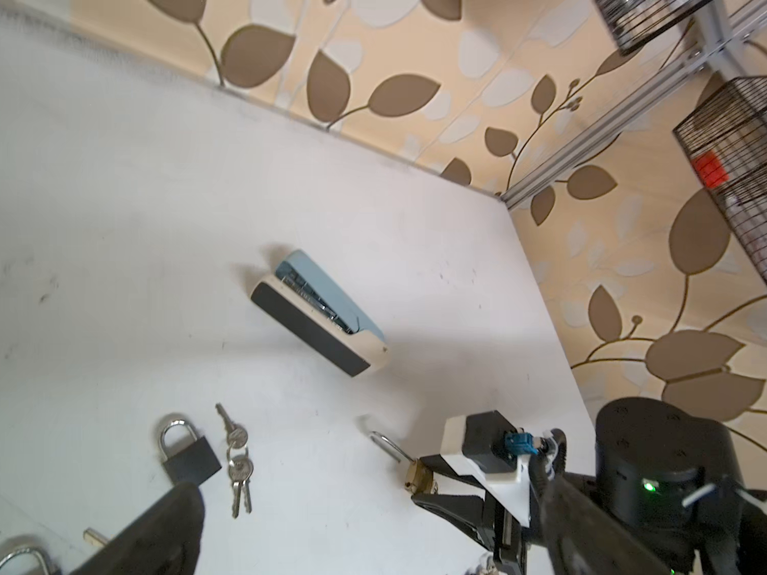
Centring the key located at (234, 429) horizontally in the photo means moving it to the right.
In this shot, the vertical image direction of the black padlock located at (190, 466) with respect to the blue-grey stapler located at (296, 294) is down.
Sliding the blue-grey stapler located at (296, 294) over to the key located at (234, 429) would move it in the image in this vertical direction: down.
On the horizontal axis of the image, the black padlock located at (190, 466) is positioned relative to the gripper on the left.
Best lateral move for the gripper to clear the blue-grey stapler located at (296, 294): right.
